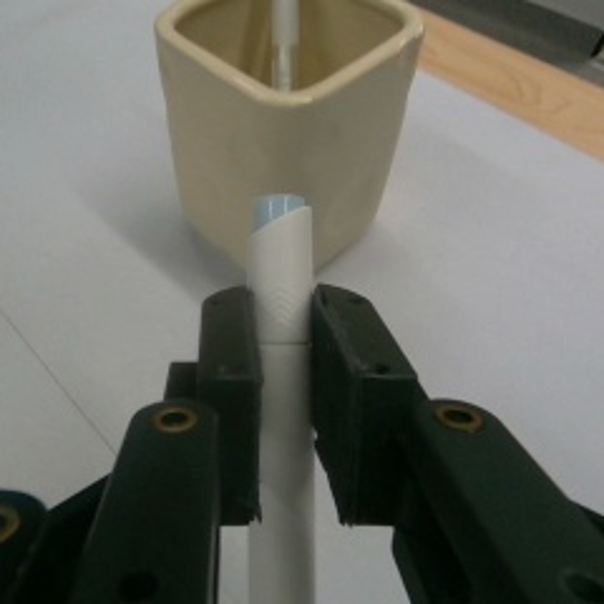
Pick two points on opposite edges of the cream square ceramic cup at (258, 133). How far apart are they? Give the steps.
Real size ~ 9.3 cm
Edges: (169, 133), (398, 133)
Size in pixels = 398 - 169 = 229 px
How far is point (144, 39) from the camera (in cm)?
38.9
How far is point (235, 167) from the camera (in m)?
0.21
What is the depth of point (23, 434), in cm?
22.6
